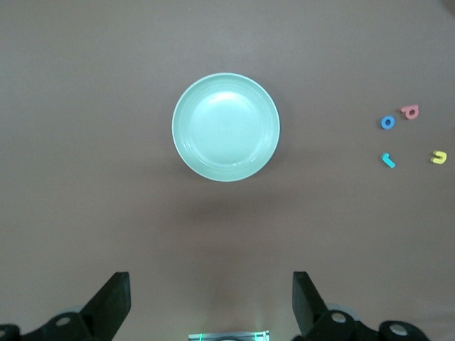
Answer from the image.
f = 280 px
Estimate the straight-line distance from the gripper tips to the round pale mint-green plate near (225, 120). Tell me briefly. Answer: roughly 39.1 centimetres
